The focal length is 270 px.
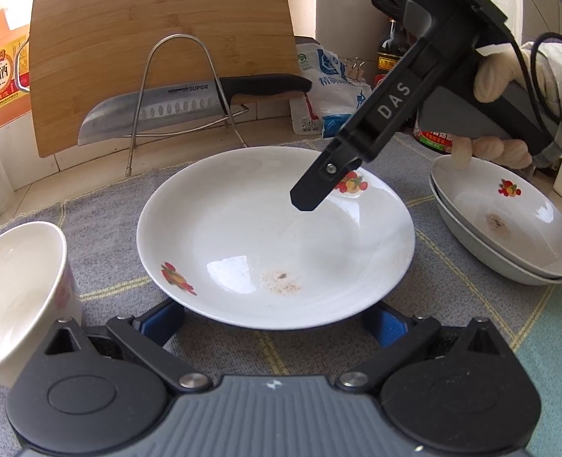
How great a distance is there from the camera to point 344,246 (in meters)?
0.19

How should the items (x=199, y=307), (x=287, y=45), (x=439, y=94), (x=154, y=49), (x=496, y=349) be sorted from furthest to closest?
(x=287, y=45)
(x=154, y=49)
(x=439, y=94)
(x=199, y=307)
(x=496, y=349)

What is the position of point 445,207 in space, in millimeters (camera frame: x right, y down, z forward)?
(125, -17, 181)

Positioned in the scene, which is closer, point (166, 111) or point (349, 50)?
point (166, 111)

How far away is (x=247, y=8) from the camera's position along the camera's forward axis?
0.906ft

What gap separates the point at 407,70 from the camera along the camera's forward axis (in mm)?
98

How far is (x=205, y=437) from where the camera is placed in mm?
38

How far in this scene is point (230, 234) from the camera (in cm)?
19.6

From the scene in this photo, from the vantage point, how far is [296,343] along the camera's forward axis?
137 millimetres

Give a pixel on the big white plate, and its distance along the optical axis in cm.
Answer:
(273, 238), 19.5 cm

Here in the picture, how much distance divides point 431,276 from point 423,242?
3.7cm

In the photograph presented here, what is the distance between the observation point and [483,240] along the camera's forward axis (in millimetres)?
151

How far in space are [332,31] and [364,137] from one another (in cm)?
40.8

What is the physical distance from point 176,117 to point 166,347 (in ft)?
0.83

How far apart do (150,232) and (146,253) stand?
24 mm

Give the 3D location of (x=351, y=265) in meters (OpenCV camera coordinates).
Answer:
(0.046, 0.024, 0.172)

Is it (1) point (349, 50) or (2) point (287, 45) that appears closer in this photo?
(2) point (287, 45)

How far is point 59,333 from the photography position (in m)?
0.07
